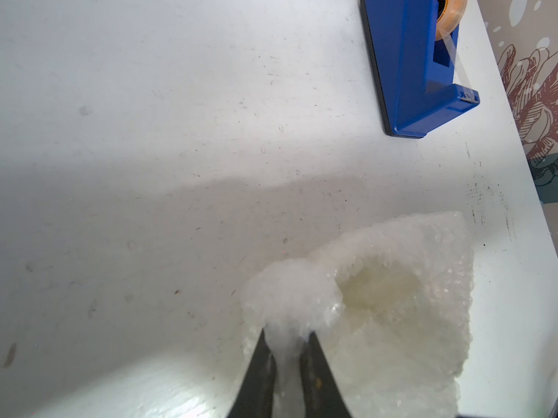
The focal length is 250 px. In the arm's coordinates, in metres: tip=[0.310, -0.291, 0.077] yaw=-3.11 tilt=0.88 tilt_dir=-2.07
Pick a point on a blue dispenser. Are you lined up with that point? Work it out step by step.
Blue dispenser: at (414, 63)
Where the gripper would land if lowered vertically: (232, 310)
Error right in the picture ≈ 0.144 m
Error up in the picture ≈ 0.190 m
Picture right, in the arm's axes = (cos(yaw), sin(yaw)) = (cos(-3.11), sin(-3.11)) = (-1.000, -0.032)
Picture up, in the arm's axes = (-sin(yaw), cos(yaw)) = (0.032, -1.000)
Move = error right * picture right + error up * picture up = 0.144 * (-1.000, -0.032) + 0.190 * (0.032, -1.000) = (-0.138, -0.195) m
Goal = tip + move = (0.310, -0.291) + (-0.138, -0.195) = (0.172, -0.486) m
Distance to move = sqrt((-0.138)^2 + (-0.195)^2) = 0.239 m
Lined up (within 0.02 m)? 0.239 >= 0.02, so no
